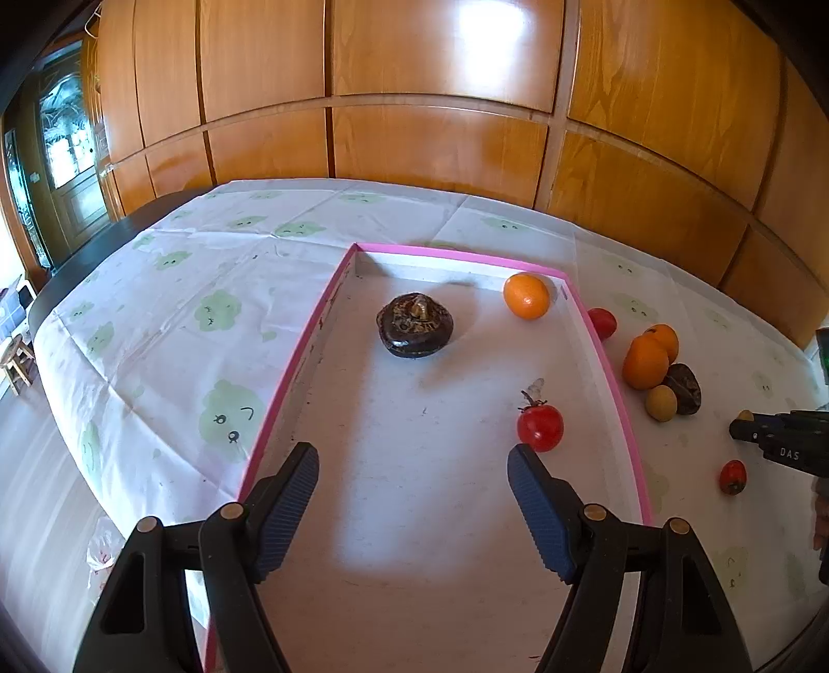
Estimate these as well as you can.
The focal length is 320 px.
Moving sideways at a steady speed, the red tomato at x=540, y=427 would exit the picture slowest by heading which way, right or left?
Answer:
left
Suppose the frame were flipped horizontally; would the red tomato at x=540, y=427 then be rightward of the dark brown fruit at x=415, y=325?
Answer:
no
In a NumPy image array indexed as img[row, col] with row 0 at the top, is the row index of the red tomato at x=540, y=427 smaller than that of the dark brown fruit at x=415, y=325?
Answer:
no
Suppose the picture is shown in a mirror. Does the pink-rimmed tray at x=290, y=373 then appear on the left?
Answer:
no
If arms enter from the left and right edges of the photo and the nearer arm always does the grasp, should the right arm take the pink-rimmed tray at x=290, y=373?
Answer:
no
